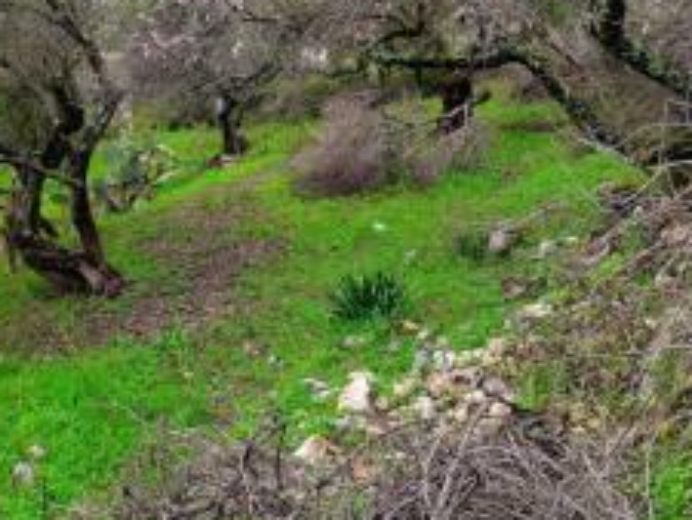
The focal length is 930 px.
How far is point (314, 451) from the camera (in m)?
4.314
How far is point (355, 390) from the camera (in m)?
5.555
